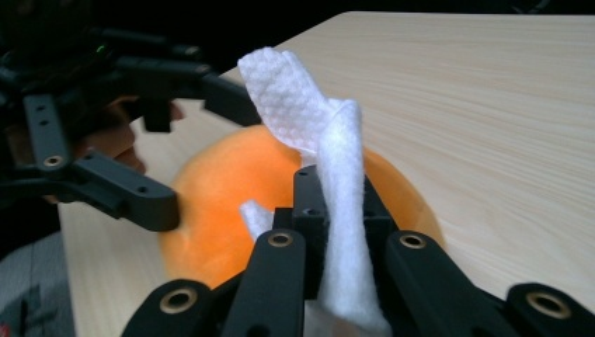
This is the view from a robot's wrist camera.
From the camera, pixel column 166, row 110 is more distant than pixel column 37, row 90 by 3.7cm.
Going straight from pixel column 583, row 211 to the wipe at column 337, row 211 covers 19.2cm.
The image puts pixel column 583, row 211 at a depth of 18.2cm.
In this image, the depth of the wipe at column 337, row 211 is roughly 8.0cm.
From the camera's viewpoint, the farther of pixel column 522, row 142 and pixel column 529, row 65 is pixel column 529, row 65.
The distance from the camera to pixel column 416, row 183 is 23.3cm.
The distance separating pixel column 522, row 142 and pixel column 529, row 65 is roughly 13.6cm.
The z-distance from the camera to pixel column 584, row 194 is 19.0cm.
